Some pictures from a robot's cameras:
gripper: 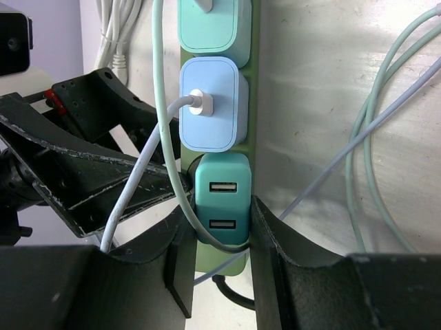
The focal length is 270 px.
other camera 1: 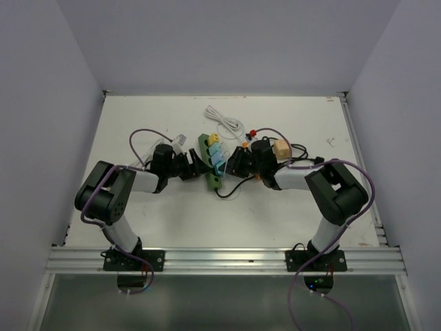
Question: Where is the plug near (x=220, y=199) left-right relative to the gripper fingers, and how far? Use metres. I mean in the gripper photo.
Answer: left: 0.001 m

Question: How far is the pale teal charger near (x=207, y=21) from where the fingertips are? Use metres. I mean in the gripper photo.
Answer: 0.090 m

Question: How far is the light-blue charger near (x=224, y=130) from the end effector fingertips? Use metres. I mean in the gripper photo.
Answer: 0.042 m

